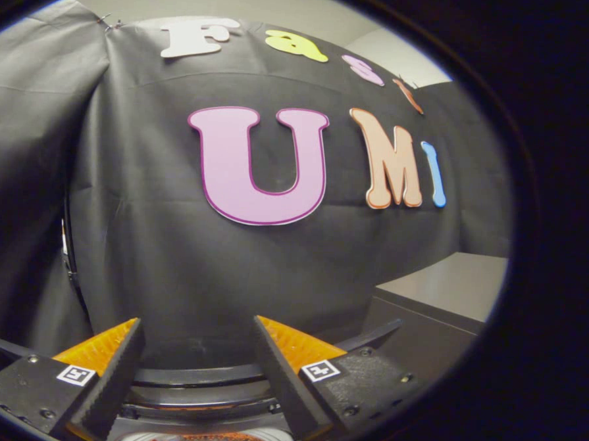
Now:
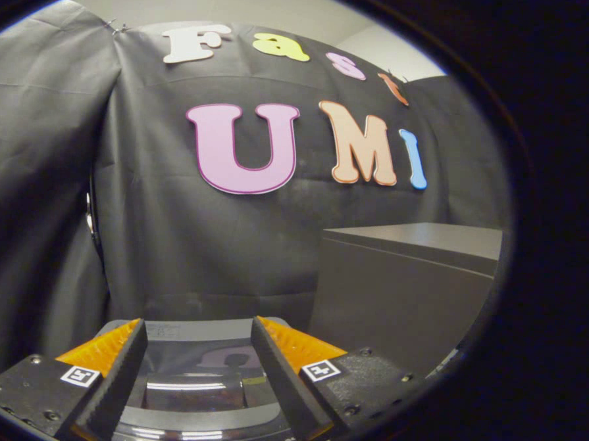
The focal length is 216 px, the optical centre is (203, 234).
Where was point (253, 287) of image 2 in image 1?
hidden
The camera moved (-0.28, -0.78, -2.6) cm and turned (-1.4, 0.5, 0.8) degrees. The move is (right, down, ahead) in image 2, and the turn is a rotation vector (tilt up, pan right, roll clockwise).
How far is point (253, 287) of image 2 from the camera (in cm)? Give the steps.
In image 1: hidden, so can't triangulate
Estimated depth ≈ 47.5 cm
